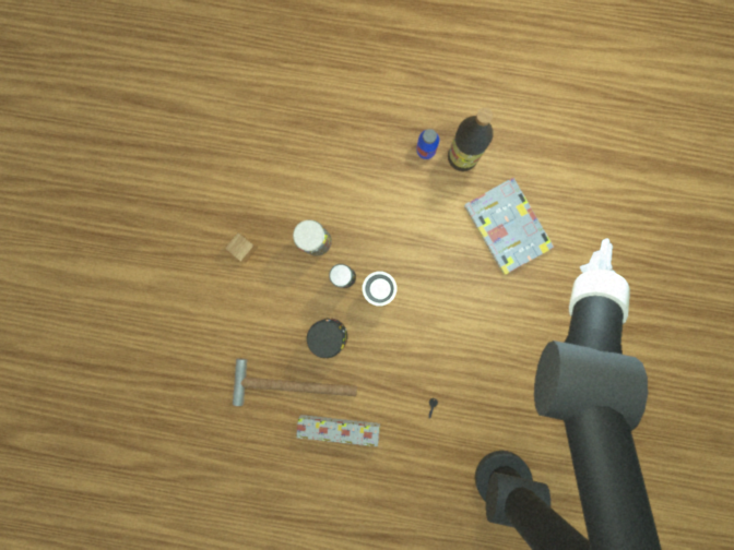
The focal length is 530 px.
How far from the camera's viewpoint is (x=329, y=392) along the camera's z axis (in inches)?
50.18

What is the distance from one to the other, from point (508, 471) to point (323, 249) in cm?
65.7

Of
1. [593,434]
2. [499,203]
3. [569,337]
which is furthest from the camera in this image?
[499,203]

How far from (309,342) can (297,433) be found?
0.235m

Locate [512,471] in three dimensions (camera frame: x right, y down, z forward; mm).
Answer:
(330, 445, 1202)

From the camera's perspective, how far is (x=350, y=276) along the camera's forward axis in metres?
1.172

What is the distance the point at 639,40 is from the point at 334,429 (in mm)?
1195

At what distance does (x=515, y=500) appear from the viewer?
1.034 m

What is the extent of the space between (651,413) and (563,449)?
0.226m

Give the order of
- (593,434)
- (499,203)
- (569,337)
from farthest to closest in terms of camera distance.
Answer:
(499,203) → (569,337) → (593,434)

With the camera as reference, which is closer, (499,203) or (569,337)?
(569,337)

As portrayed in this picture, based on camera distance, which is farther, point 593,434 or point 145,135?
point 145,135

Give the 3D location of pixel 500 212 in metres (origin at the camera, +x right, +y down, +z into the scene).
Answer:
(0.321, -0.151, 1.274)

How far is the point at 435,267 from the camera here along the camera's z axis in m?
1.298

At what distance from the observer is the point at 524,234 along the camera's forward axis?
4.167 ft

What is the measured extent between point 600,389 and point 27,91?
4.851 feet

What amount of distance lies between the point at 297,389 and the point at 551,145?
2.795 ft

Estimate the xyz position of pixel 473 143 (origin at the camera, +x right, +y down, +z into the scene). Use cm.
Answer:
(22.0, -27.1, 109.7)

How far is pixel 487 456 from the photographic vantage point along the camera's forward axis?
1259 millimetres

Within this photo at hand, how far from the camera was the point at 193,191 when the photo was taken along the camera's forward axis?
1331 millimetres

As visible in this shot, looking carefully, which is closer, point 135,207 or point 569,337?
point 569,337

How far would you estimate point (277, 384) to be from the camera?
1279mm

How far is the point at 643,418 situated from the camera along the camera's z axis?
4.148 feet
